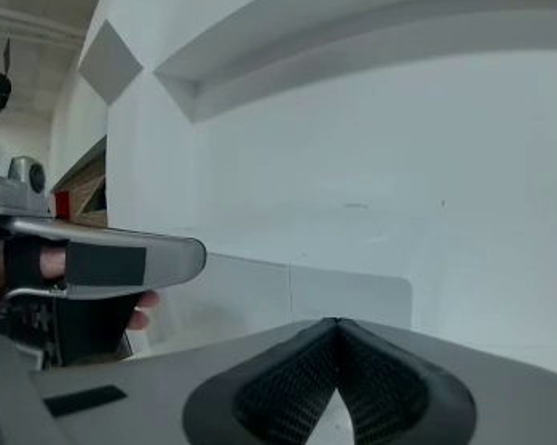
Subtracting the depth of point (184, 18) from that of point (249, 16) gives -3.9 in.
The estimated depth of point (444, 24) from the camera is 11.8 in.
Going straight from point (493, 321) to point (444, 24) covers 23.3 in.
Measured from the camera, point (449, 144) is 13.4 in away.
